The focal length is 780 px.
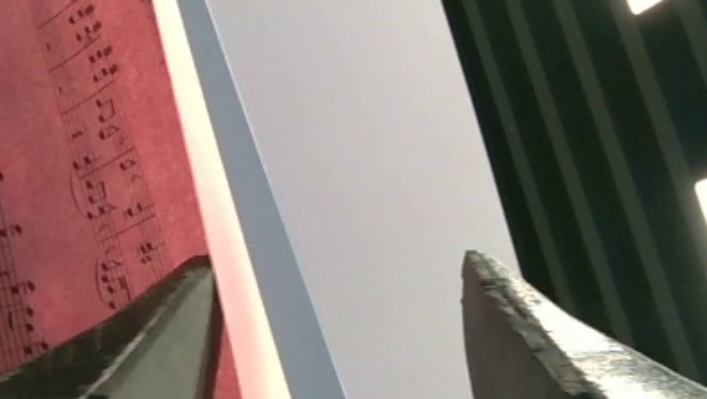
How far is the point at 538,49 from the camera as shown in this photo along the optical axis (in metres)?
1.795

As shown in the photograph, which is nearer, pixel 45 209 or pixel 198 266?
pixel 198 266

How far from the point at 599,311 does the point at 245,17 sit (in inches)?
47.48

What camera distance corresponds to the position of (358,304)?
2.515 feet

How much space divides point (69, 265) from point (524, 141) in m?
1.714

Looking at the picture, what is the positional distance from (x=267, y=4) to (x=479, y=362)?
0.757 meters

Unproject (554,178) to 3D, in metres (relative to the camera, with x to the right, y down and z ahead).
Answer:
(0.460, -0.048, 1.792)

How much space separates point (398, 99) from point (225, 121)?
2.002 feet

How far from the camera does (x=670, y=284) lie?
5.239 ft

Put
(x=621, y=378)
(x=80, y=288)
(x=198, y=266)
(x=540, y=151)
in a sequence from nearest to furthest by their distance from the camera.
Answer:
1. (x=621, y=378)
2. (x=198, y=266)
3. (x=80, y=288)
4. (x=540, y=151)

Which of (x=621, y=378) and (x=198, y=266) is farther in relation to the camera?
(x=198, y=266)

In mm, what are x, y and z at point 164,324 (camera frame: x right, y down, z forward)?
(-25, 16, 102)

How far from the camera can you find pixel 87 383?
8.3cm

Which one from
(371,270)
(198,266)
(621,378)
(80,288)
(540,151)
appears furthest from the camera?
(540,151)

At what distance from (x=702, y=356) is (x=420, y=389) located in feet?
3.322

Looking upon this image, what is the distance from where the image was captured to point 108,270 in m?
0.210

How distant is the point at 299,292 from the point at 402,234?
566mm

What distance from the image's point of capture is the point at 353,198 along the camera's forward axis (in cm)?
80.3

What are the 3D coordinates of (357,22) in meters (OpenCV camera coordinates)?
(0.004, -0.200, 0.876)

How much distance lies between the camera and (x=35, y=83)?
0.740 ft

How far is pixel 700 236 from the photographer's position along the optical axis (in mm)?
1521

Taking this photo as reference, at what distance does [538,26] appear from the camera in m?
1.788
